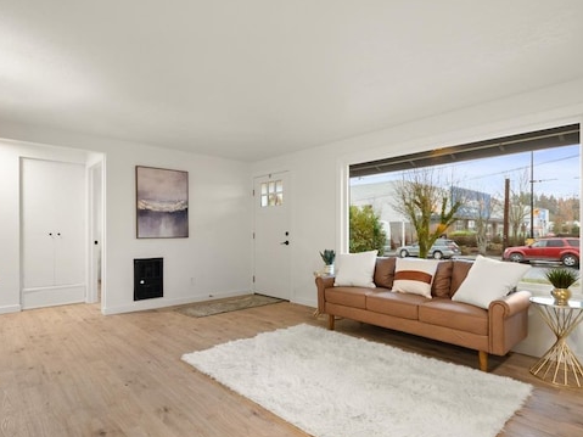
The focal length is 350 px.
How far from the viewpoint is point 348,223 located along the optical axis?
16.4ft

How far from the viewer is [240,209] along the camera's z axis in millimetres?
6408

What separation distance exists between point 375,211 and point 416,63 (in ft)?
7.79

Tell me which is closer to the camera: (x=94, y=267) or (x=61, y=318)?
(x=61, y=318)

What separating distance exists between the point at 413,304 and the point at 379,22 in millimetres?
2383

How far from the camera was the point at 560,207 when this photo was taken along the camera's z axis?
3362 mm

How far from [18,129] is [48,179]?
1283 mm

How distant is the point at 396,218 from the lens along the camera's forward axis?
4661mm

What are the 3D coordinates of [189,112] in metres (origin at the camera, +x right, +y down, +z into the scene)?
(-1.13, -1.17, 3.86)

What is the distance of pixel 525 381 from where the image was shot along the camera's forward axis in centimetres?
270

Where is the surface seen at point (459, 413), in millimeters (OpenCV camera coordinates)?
(1053, 1224, 2179)

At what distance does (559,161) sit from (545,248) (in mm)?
849

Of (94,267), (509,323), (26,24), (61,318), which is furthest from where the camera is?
(94,267)

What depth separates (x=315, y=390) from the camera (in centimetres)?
249

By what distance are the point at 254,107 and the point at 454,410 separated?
3162 millimetres

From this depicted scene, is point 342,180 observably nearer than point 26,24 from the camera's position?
No

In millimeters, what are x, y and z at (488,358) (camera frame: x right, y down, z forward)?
(1801, 1282, 3189)

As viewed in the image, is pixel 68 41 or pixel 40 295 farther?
pixel 40 295

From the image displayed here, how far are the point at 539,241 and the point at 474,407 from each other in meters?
2.02

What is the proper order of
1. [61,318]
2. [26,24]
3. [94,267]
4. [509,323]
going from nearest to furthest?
[26,24], [509,323], [61,318], [94,267]

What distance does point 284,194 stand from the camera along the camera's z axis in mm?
5845

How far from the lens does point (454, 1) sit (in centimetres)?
204

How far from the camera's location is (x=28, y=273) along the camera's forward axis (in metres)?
5.04
